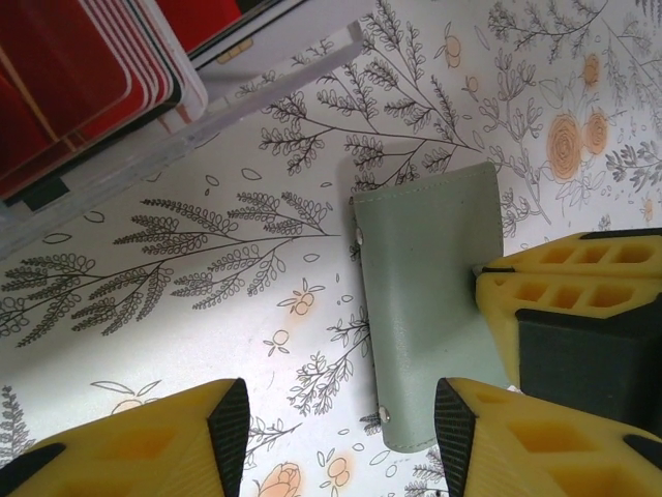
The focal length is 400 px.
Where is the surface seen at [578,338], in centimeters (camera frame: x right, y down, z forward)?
(6.5, 2.4, 10.6)

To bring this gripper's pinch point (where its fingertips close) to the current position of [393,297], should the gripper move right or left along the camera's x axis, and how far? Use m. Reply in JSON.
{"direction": "right", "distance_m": 0.020}

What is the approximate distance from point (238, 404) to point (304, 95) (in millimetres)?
104

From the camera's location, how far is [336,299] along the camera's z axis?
0.157 m

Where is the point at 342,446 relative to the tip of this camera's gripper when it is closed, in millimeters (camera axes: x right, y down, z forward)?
(2, 47, 71)

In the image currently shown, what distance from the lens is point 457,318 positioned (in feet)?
0.527

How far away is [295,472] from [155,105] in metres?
0.142

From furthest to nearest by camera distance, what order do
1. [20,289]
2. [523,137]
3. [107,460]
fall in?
[523,137], [20,289], [107,460]

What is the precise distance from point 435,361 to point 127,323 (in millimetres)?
110

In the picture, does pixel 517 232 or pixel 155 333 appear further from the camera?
pixel 517 232

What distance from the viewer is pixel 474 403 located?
0.244 feet

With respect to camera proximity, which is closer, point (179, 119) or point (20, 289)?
point (179, 119)

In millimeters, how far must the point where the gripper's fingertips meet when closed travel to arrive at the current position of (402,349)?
62

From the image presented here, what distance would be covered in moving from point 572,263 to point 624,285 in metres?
0.023

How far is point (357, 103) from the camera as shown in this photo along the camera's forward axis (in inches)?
6.07

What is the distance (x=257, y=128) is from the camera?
133 mm

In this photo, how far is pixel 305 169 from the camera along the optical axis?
14.4cm

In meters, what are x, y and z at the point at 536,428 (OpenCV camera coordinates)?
(0.035, 0.031, 0.069)

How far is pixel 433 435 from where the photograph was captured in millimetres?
162

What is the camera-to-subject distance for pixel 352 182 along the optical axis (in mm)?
156

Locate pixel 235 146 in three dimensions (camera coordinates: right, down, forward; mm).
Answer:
(-32, -33, 129)

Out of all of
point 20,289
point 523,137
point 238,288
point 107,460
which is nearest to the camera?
point 107,460

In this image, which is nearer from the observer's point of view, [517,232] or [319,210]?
[319,210]

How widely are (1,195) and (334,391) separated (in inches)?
4.92

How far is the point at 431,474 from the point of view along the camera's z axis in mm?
198

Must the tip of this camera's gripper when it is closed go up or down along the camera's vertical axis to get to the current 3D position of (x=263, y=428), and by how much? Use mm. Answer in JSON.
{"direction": "down", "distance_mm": 30}

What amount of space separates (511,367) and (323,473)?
8.5 centimetres
